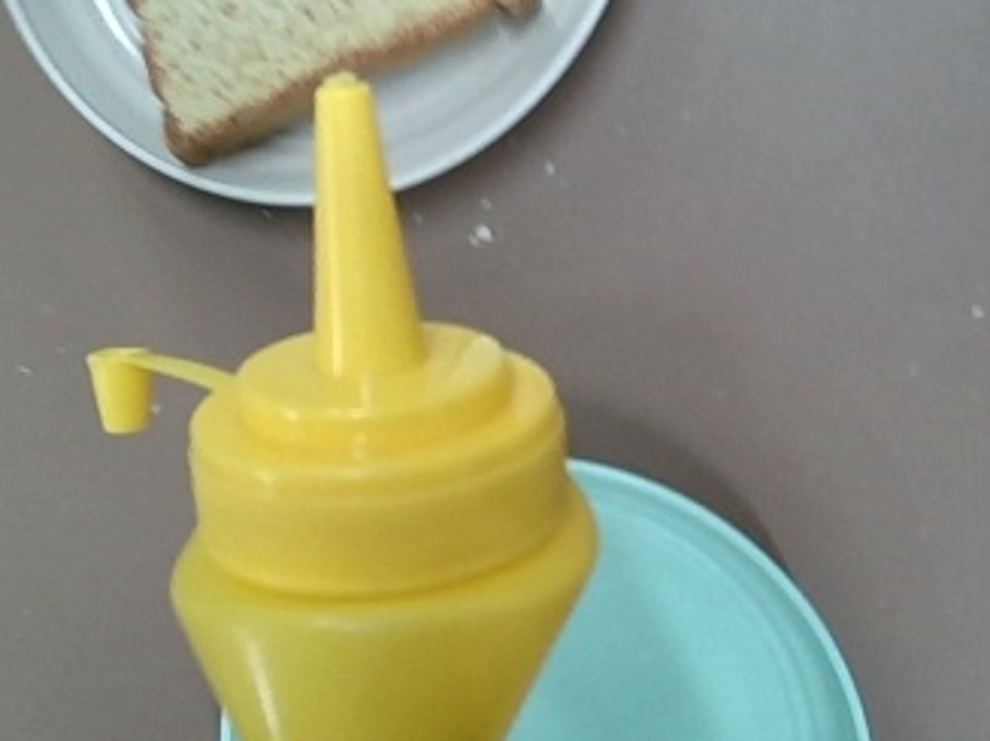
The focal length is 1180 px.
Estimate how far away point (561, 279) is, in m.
0.353
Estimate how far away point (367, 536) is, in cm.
10.1
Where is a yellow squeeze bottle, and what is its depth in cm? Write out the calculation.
Position in the image: (389, 558)
Endpoints: (190, 638), (582, 501)
Size in the image = sqrt((582 - 190)^2 + (638 - 501)^2) = 415 px
Physical size: about 3.9 cm
Depth = focal length * physical size / size in the image = 1180 * 3.9 / 415 = 11.1 cm
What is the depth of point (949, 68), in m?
0.324
